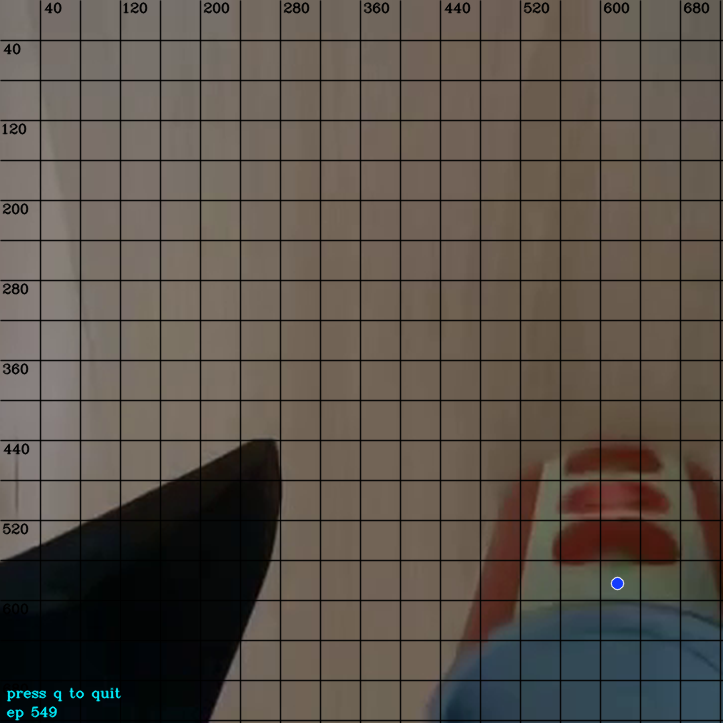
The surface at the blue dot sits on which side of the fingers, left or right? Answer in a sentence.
To grasp the surface at the blue dot, the jaws have to slide right.

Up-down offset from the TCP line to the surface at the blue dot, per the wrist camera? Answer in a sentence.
Measured in the wrist cam image, the surface at the blue dot's vertical distance from the end effector's aim line is 0.007 m down.

